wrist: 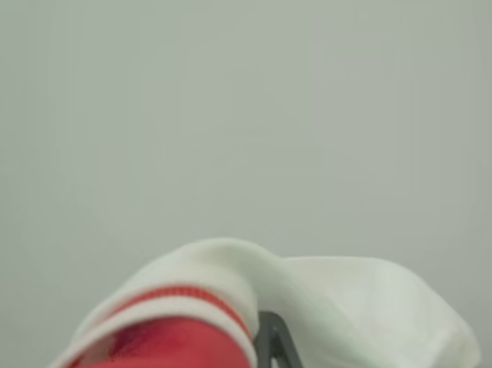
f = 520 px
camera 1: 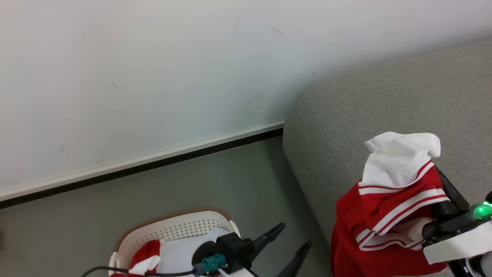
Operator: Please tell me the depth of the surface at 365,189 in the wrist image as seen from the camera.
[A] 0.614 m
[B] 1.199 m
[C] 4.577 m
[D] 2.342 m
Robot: A
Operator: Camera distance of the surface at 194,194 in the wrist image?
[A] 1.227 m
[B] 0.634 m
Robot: B
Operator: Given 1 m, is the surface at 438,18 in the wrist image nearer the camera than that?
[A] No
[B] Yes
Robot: B
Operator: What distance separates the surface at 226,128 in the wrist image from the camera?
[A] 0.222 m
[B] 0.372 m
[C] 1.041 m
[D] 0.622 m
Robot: D
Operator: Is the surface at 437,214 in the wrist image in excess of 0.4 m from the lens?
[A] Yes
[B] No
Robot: A
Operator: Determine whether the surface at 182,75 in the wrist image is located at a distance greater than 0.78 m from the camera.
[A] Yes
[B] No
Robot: B
